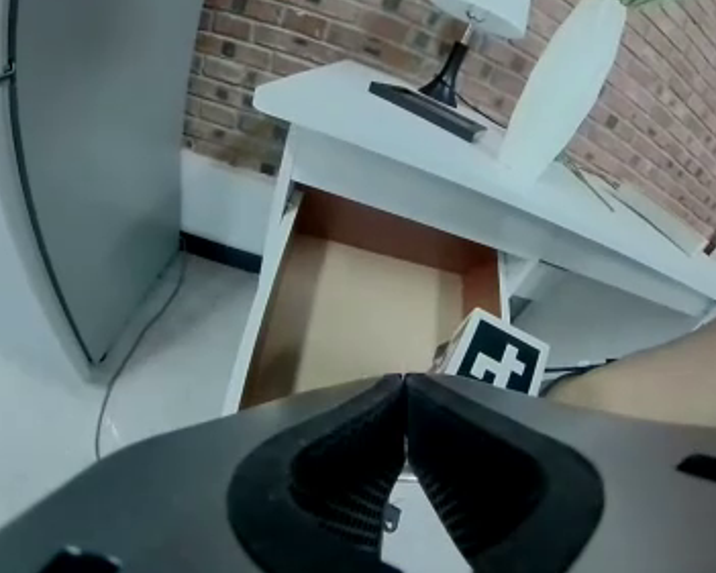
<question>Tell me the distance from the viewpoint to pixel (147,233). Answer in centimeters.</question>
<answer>Roughly 75.3 centimeters</answer>
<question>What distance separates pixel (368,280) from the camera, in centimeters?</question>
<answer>Roughly 45.2 centimeters</answer>
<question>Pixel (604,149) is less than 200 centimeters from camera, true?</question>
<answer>Yes</answer>
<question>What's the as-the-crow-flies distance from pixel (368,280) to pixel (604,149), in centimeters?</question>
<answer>Roughly 91.7 centimeters</answer>
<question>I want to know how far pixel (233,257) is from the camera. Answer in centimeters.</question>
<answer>Roughly 102.6 centimeters</answer>
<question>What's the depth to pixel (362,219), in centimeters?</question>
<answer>Roughly 42.0 centimeters</answer>
